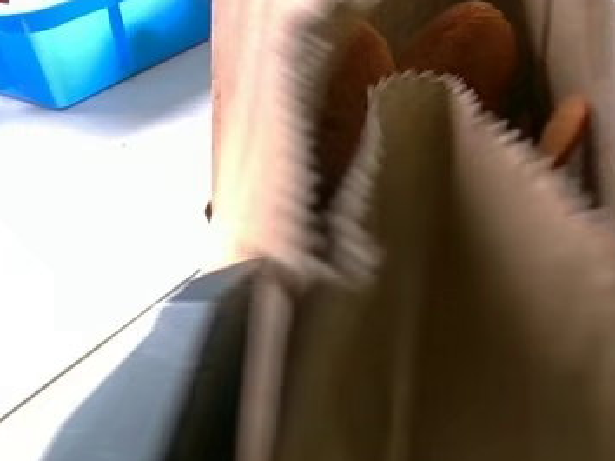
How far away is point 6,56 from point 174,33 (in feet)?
0.338

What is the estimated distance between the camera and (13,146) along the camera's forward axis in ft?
1.289

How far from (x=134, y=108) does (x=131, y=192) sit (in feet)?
0.329

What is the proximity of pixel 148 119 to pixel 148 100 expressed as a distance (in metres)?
0.025

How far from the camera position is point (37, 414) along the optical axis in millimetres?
221

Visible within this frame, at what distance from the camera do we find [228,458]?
6.9 centimetres

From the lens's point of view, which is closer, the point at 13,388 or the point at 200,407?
the point at 200,407

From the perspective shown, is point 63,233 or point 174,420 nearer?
point 174,420

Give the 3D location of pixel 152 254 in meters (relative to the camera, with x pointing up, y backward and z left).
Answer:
(-0.010, -0.289, 0.062)

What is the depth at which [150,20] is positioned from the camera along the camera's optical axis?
0.441 metres

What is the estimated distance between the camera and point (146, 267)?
0.282m

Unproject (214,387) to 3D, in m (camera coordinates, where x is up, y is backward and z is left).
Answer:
(-0.015, -0.067, 0.009)

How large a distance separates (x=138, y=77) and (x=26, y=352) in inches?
9.92

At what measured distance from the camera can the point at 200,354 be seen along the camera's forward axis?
68mm

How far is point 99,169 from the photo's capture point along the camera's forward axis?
363mm

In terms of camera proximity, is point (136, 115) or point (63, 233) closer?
point (63, 233)

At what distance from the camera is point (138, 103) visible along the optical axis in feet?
1.394
